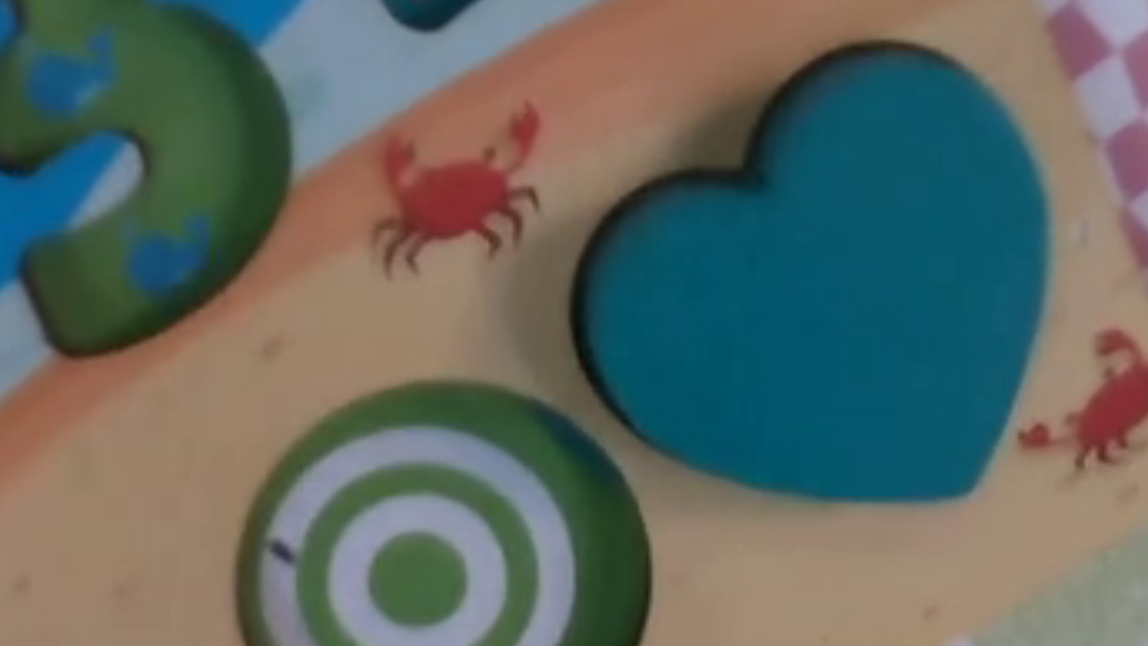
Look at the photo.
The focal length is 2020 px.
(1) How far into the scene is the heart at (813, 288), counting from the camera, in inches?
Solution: That's 7 in.
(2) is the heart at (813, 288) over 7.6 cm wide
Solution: No
